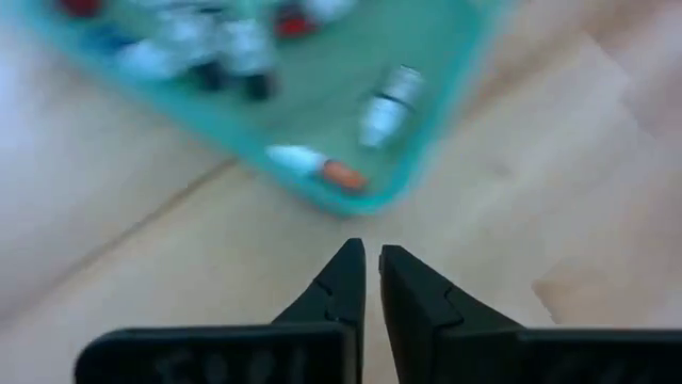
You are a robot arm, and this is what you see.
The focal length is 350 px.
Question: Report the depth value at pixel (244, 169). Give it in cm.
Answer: 18.4 cm.

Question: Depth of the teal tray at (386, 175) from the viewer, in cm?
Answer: 18.8 cm.

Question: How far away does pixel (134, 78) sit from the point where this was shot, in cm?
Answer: 19.1 cm.

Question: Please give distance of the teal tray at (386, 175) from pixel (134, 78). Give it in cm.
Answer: 15.0 cm.

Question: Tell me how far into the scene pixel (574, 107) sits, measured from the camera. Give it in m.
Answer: 0.208 m.

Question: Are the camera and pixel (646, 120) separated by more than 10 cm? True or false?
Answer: True.

